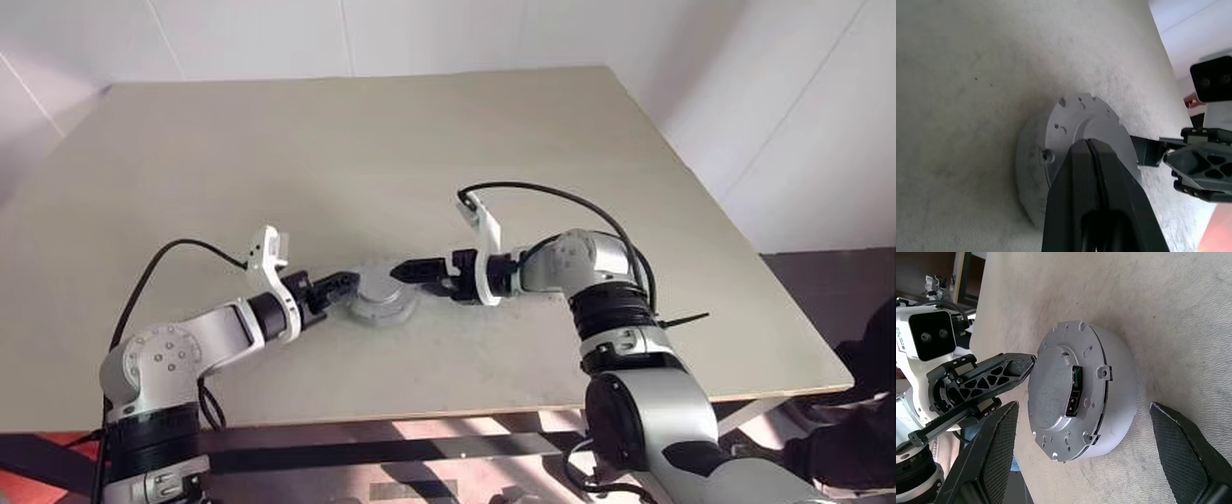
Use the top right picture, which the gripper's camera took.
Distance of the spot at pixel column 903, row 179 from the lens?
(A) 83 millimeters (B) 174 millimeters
(A)

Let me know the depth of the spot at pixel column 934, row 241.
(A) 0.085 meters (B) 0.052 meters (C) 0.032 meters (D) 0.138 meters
(A)

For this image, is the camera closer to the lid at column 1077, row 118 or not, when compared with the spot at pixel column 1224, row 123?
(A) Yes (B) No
(A)

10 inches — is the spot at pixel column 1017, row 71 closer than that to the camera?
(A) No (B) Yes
(B)

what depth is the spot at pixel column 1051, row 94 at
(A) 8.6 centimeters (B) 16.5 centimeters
(B)

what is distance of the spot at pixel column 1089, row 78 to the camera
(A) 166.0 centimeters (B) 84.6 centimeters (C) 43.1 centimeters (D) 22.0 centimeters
(D)

